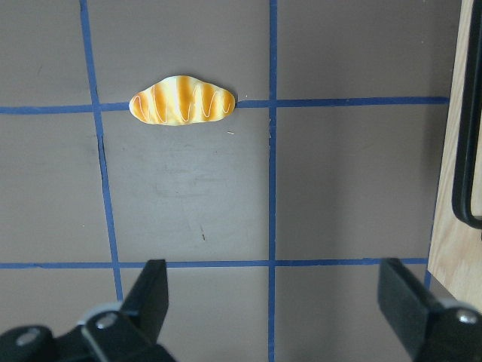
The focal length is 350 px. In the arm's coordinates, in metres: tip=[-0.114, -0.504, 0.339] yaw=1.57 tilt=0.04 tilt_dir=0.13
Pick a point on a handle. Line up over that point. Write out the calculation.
Handle: pixel (471, 111)
Where the gripper would land: (259, 147)
Offset right in the image ≈ 0.147 m
Offset up in the image ≈ 0.059 m
Image right, in the arm's axes = (cos(yaw), sin(yaw)) = (cos(1.57), sin(1.57)) = (0.001, 1.000)
Image up, in the arm's axes = (-sin(yaw), cos(yaw)) = (-1.000, 0.001)
Move = offset right × image right + offset up × image up = 0.147 × (0.001, 1.000) + 0.059 × (-1.000, 0.001) = (-0.059, 0.147) m
New position = tip + move = (-0.114, -0.504) + (-0.059, 0.147) = (-0.173, -0.357) m
Length of the move = √((-0.059)² + 0.147²) = 0.158 m
Lined up to begin with (within 0.02 m)? 0.158 ≥ 0.02, so no
